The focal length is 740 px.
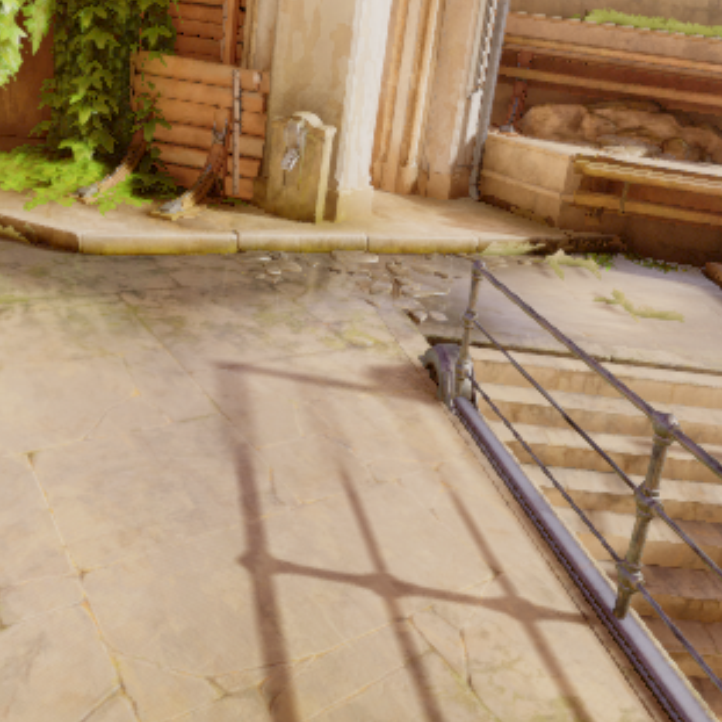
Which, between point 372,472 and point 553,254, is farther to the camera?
point 553,254

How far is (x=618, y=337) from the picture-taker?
6.93 m

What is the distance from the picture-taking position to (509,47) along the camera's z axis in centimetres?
1177

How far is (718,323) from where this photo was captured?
7679 mm

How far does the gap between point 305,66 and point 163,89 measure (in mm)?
1891

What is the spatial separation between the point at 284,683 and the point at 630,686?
1.37 meters

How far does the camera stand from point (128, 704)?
9.56 ft

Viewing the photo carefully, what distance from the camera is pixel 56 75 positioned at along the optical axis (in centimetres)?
889

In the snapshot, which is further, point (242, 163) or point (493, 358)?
point (242, 163)

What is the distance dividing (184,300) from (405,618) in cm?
380

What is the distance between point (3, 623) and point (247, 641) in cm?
93

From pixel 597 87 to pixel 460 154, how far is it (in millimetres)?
2745

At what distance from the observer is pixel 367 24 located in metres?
7.99

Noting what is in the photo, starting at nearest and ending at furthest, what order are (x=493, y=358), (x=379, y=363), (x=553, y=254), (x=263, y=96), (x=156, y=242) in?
(x=379, y=363)
(x=493, y=358)
(x=156, y=242)
(x=263, y=96)
(x=553, y=254)

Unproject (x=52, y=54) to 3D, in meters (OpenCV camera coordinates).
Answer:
(-3.84, -3.85, 8.95)

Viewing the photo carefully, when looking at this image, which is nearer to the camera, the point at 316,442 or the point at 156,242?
the point at 316,442

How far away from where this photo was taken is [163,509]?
153 inches

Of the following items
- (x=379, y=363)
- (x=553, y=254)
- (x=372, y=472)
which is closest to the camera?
(x=372, y=472)

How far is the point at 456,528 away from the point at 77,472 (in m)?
1.96

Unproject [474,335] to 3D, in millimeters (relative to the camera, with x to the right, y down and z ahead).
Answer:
(1009, -267, 6526)

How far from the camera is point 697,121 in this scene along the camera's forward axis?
1150 centimetres

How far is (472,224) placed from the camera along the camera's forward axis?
31.5ft

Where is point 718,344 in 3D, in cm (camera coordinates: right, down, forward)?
(347, -19, 709)
